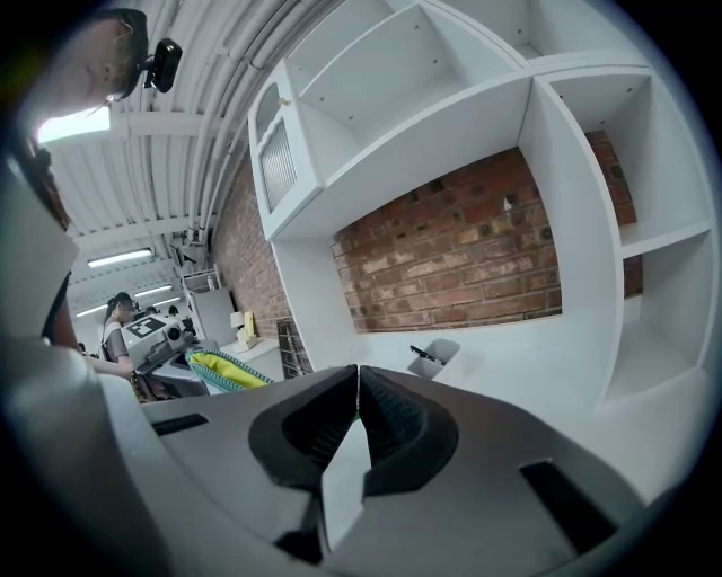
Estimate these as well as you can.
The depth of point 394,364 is 571 mm.
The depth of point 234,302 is 2316 mm.
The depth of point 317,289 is 608 mm.
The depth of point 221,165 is 1277 mm.
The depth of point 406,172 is 339 mm.
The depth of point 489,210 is 390 mm.
